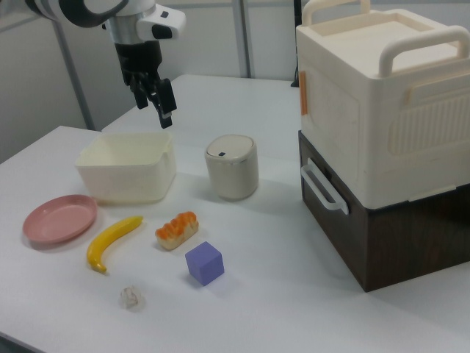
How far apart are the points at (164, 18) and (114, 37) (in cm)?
8.7
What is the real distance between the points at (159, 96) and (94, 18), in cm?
18.1
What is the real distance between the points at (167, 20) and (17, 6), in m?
0.22
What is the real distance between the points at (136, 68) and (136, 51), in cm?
3.3
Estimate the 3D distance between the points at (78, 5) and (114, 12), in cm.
6.2
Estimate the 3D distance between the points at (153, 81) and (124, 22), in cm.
11.4
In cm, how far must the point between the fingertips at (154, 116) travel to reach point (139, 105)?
4.5
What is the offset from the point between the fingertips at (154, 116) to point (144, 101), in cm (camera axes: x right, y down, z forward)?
-2.4, -3.4, 2.0
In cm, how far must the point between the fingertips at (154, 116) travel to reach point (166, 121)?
5.9
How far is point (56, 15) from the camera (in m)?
0.63
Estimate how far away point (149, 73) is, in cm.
77.7
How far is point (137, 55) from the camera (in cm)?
75.0
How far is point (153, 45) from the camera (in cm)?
75.8
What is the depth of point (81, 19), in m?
0.63
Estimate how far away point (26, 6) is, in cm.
66.6
